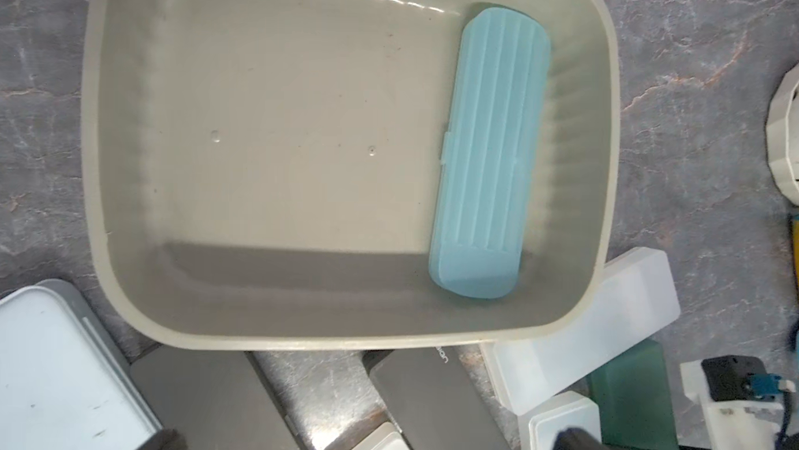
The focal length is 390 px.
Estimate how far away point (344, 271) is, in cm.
31.3
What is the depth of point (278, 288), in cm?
29.8
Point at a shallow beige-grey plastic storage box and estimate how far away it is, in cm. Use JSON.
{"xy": [279, 13], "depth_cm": 29.3}
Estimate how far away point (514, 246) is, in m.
0.324
